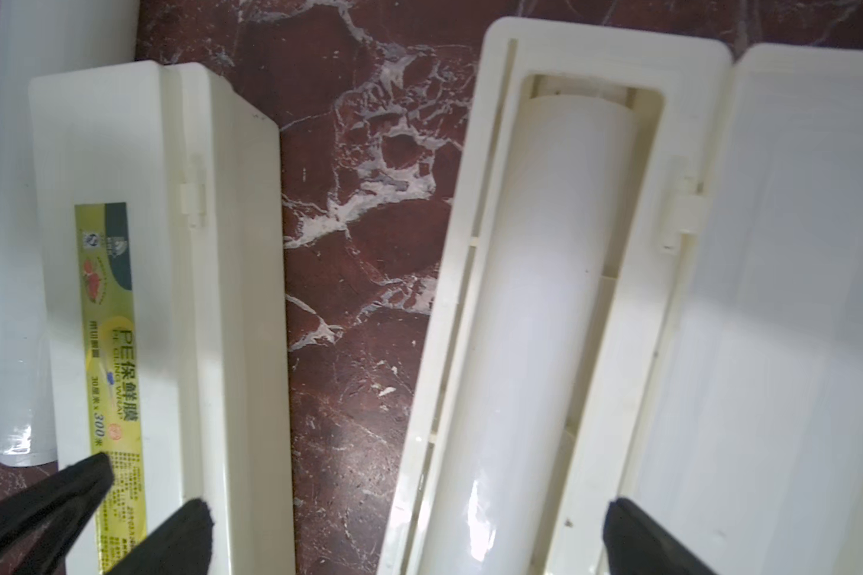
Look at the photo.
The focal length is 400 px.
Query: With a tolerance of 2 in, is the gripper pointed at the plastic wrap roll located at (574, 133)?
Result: No
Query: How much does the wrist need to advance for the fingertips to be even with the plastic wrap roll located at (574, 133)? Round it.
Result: 4 in
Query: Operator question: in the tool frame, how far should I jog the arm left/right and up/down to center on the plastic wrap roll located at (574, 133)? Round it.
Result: 3 in to the right, 3 in up
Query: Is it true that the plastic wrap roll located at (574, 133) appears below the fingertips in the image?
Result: No
